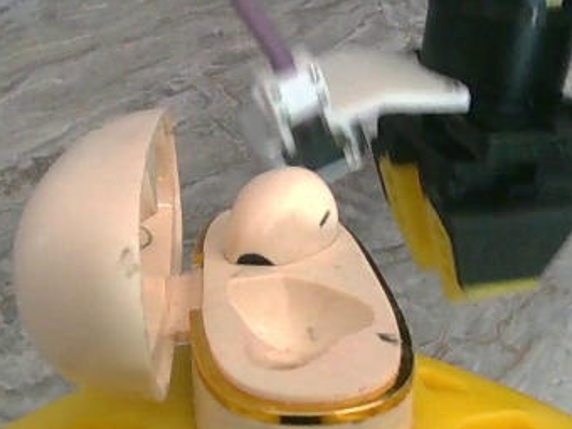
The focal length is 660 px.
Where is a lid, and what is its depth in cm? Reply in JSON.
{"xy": [96, 253], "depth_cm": 5.7}
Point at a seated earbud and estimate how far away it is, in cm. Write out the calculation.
Pixel: (283, 216)
Endpoints: (229, 216), (337, 216)
Size in pixels = 337 - 229 = 108 px
True size ≈ 1.2 cm
Distance = focal length * true size / size in pixels = 660 * 1.2 / 108 = 7.3 cm
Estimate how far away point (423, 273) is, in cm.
36.1
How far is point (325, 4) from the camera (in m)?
0.622
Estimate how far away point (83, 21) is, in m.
0.590
